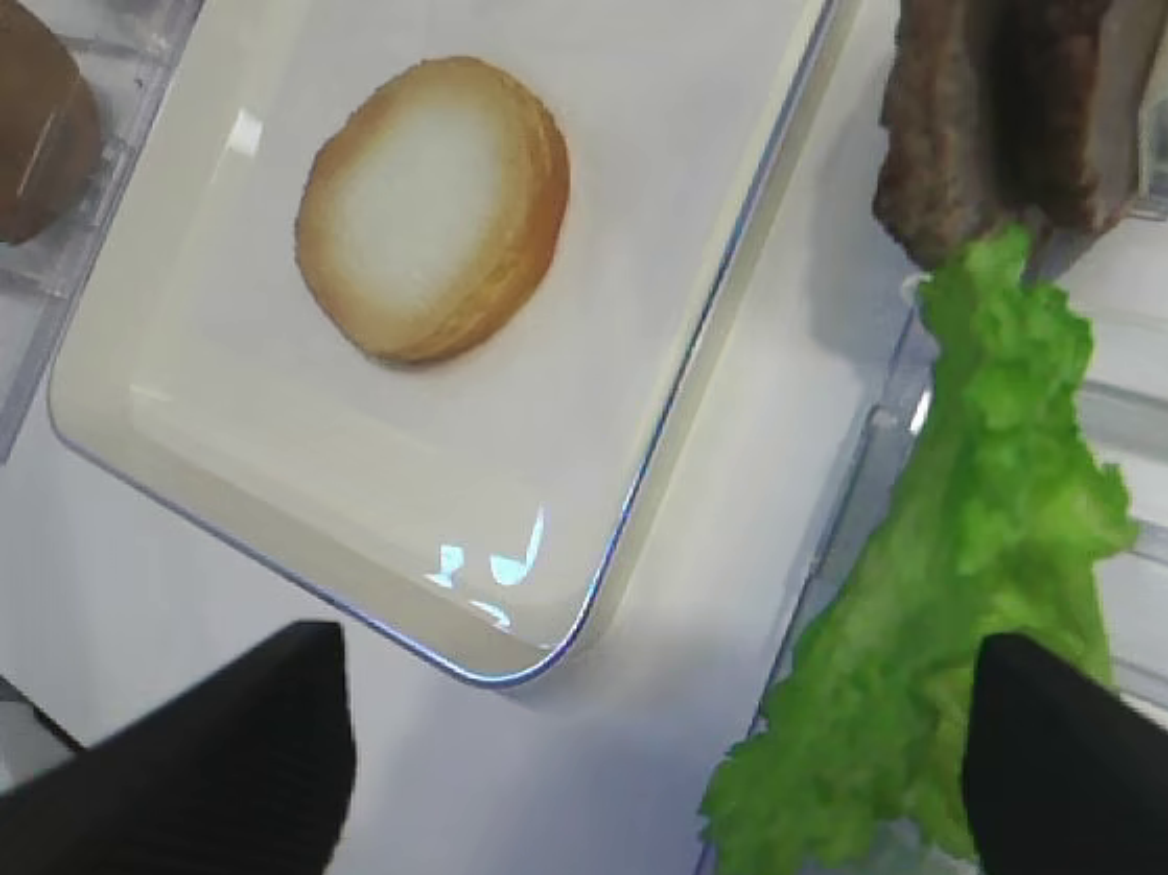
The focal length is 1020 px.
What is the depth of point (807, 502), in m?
0.253
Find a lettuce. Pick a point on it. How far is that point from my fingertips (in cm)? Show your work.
Where the fingertips would meet: at (670, 678), depth ~ 12.2 cm
Lettuce: at (995, 533), depth ~ 14.4 cm
Ahead = object depth - fingertip depth = 14.4 - 12.2 = 2.2 cm
Right of the fingertips ~ 4.6 cm
Down from the fingertips ~ -1.6 cm
Total distance = sqrt(ahead**2 + right**2 + down**2) = sqrt(2.2**2 + 4.6**2 + (-1.6)**2) = 5.3 cm
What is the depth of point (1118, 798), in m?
0.088
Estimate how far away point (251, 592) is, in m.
0.339
